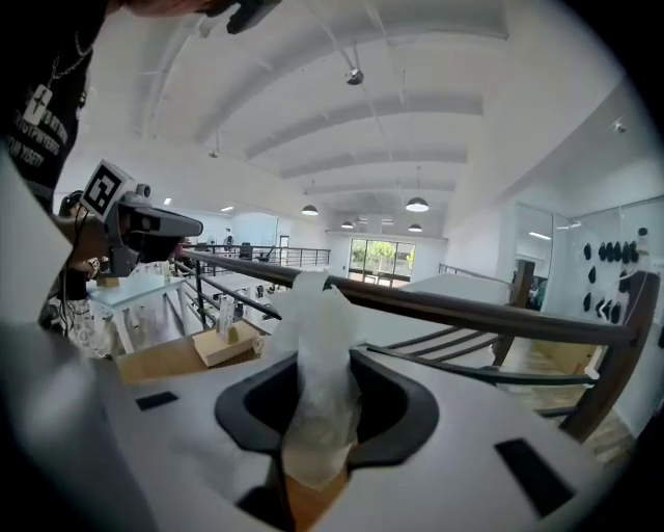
From the viewpoint of this photo, the point at (415, 179) is three hundred ninety-nine centimetres away.
The camera is separated from the point at (264, 202) by four hundred sixty-three centimetres.
The estimated distance from the point at (264, 202) to the point at (415, 179) is four hundred seventy-six centimetres.
The point at (208, 194) lies at roughly three hundred fifty centimetres from the camera.
Along the camera's viewing axis, the point at (349, 176) is four hundred forty-three centimetres out.
A string stretched from the point at (349, 176) to the point at (208, 194) would measure four hundred twenty centimetres.
The point at (446, 139) is at a depth of two hundred twenty-seven centimetres.
